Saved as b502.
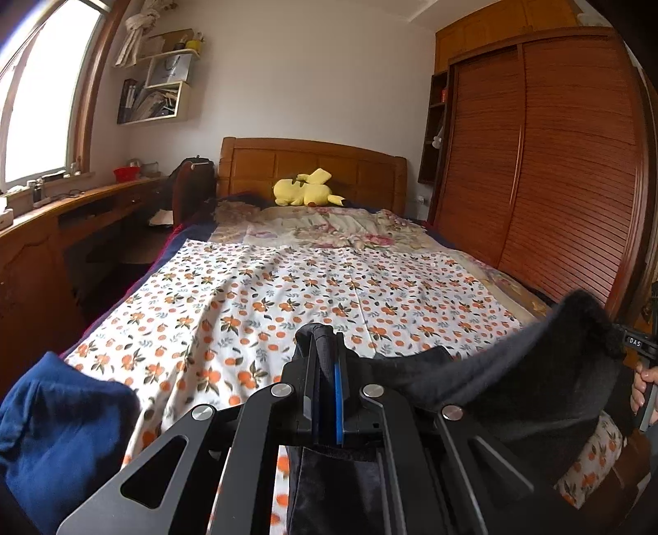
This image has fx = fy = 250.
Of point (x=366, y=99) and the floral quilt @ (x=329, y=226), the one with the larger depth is point (x=366, y=99).
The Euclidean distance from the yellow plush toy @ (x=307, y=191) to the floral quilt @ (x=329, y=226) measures thirty-seven centimetres.
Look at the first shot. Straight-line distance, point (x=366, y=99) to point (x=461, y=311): one hundred eighty-six centimetres.
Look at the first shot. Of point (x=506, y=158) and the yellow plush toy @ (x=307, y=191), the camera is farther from the yellow plush toy @ (x=307, y=191).
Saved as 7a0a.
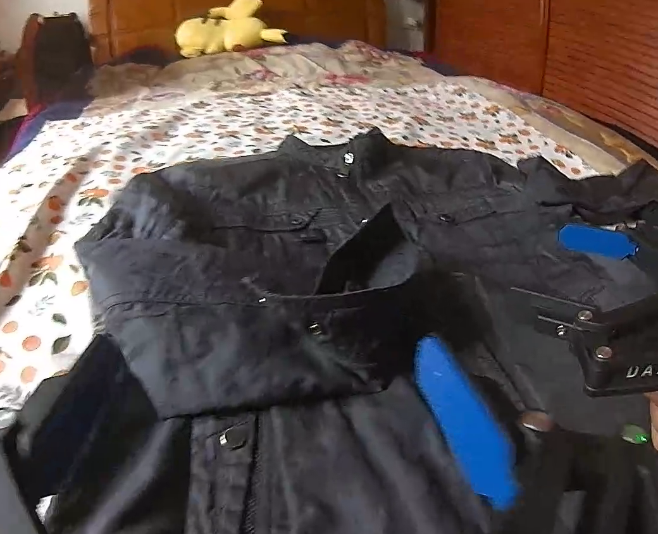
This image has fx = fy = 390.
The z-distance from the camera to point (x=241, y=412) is twenty-three centimetres.
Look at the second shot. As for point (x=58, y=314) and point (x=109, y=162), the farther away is point (x=109, y=162).
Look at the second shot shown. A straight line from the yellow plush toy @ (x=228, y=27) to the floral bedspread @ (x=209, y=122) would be ninety-seven centimetres long.
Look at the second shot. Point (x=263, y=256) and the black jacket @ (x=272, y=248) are two centimetres apart.
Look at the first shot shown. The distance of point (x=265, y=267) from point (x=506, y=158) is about one hundred thirty-five centimetres.
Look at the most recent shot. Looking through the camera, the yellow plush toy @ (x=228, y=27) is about one hundred forty-two centimetres away.
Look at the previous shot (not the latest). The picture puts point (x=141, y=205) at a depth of one hundred twenty-seven centimetres.
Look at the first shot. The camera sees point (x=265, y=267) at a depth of eighty-four centimetres.
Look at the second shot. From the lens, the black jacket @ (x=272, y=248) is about thirty-nine centimetres away.
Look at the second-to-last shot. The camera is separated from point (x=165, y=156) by one hundred fifty-eight centimetres.
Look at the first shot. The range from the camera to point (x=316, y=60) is one hundred forty-nine centimetres.
